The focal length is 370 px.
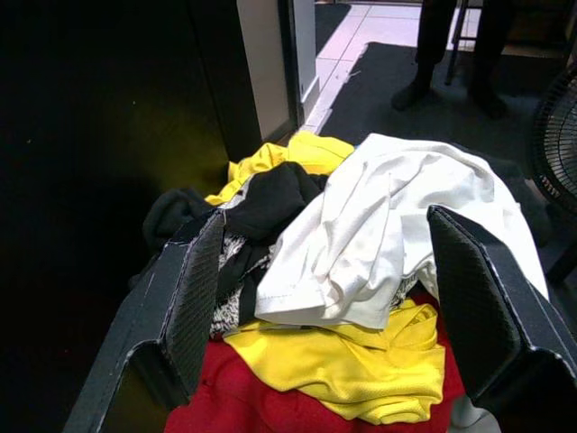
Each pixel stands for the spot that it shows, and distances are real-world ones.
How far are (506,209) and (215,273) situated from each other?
0.275 m

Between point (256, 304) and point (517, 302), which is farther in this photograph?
point (256, 304)

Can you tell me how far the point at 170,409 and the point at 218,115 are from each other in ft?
1.309

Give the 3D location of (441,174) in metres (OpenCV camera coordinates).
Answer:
(0.119, -0.033, 0.296)

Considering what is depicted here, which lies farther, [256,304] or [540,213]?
[540,213]

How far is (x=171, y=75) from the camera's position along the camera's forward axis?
33.9cm

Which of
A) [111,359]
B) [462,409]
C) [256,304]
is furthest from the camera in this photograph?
[462,409]

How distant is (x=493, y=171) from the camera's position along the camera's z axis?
32.8 centimetres

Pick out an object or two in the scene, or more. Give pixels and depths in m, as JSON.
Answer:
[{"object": "white shirt", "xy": [379, 234], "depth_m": 0.268}]

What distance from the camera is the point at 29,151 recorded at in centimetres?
23.6

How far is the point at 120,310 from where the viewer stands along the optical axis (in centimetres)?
7.3

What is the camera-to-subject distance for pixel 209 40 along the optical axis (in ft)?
1.283

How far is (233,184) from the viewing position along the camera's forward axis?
43.4cm

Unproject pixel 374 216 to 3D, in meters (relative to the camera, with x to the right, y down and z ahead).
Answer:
(0.060, 0.000, 0.271)

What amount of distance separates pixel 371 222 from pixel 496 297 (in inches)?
7.76

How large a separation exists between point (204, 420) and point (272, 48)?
102.9 cm

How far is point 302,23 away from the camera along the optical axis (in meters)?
1.181

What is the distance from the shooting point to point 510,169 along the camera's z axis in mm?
329
